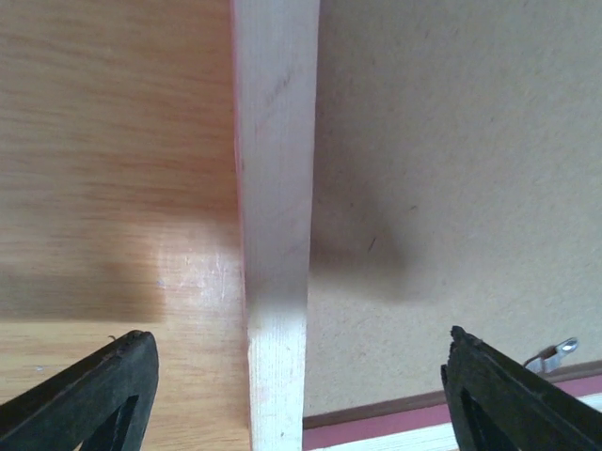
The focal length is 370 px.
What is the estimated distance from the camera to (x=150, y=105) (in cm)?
8.3

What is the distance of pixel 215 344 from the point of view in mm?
113

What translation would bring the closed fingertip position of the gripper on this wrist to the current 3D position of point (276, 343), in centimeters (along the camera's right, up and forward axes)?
(-0.7, 0.1, 0.4)

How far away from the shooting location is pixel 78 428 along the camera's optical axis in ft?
0.209

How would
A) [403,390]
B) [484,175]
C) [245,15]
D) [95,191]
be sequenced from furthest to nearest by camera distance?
[403,390] → [484,175] → [95,191] → [245,15]

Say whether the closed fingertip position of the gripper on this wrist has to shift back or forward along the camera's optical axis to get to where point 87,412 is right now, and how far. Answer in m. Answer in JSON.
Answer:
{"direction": "back", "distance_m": 0.029}

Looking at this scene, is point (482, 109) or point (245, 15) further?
point (482, 109)

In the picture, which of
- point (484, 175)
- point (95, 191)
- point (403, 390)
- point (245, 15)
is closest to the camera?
point (245, 15)

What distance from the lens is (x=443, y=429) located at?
14.7 centimetres

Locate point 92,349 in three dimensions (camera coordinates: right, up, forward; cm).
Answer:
(-5.9, -3.6, 10.5)

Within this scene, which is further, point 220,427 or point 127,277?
point 220,427

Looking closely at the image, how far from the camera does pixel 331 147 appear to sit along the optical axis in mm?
96

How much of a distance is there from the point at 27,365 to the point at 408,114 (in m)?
0.126

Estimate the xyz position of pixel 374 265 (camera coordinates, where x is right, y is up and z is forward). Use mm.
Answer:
(24, -13, 114)

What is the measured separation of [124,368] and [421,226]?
8.7cm

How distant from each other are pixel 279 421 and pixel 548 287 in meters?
0.106

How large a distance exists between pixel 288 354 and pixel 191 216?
0.046 meters

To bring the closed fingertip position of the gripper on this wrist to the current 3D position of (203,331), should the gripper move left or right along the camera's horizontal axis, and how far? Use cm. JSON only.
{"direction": "left", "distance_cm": 2.9}

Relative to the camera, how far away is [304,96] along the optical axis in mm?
75

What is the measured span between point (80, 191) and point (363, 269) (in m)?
0.080

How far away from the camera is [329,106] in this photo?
0.092 metres

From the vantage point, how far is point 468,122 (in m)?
0.100

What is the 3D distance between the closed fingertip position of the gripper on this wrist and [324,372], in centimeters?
3.8

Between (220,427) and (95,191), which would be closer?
(95,191)

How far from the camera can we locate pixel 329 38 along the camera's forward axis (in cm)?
8.5

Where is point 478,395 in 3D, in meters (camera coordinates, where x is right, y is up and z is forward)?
(0.038, -0.036, 0.076)
